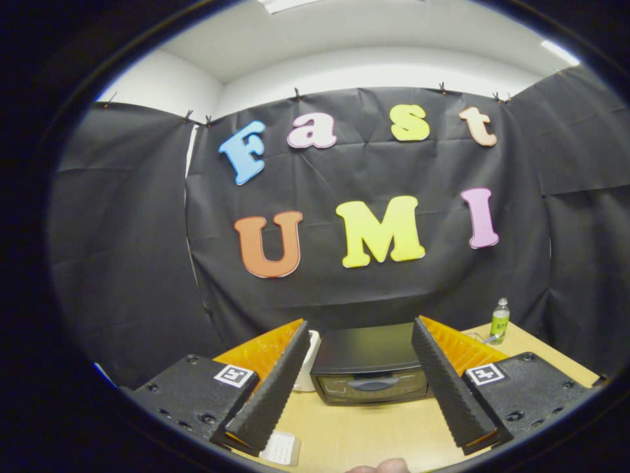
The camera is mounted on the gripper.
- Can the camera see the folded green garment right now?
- no
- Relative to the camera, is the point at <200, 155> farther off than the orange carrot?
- not visible
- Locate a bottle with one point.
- <499, 320>
